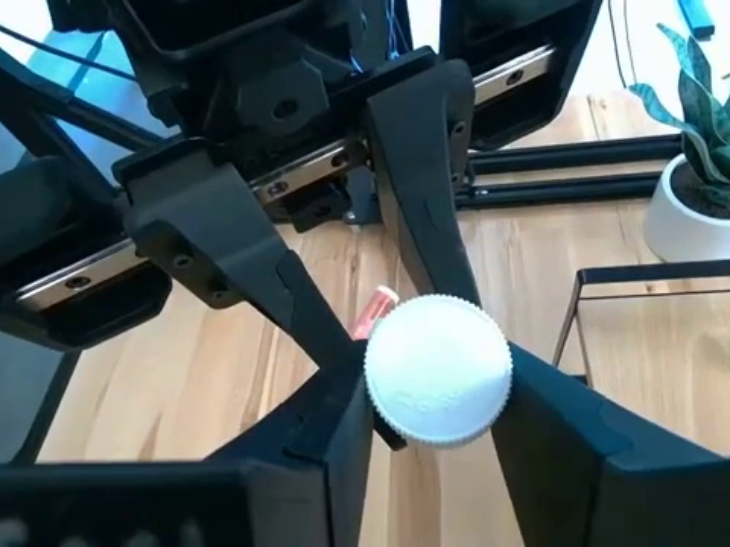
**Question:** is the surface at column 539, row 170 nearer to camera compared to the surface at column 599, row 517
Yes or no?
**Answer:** no

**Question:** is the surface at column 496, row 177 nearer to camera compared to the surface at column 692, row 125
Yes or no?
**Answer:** no

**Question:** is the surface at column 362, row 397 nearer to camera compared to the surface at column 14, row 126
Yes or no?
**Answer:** yes

